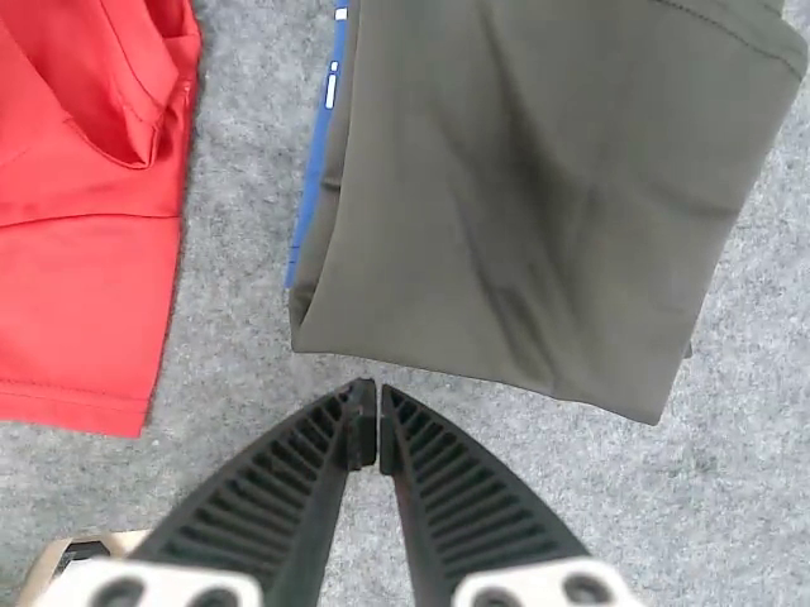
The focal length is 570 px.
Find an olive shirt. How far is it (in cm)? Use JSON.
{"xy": [543, 190], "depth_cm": 20.9}
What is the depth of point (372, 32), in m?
0.19
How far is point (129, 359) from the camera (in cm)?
25.1
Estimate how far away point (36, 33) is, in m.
0.22
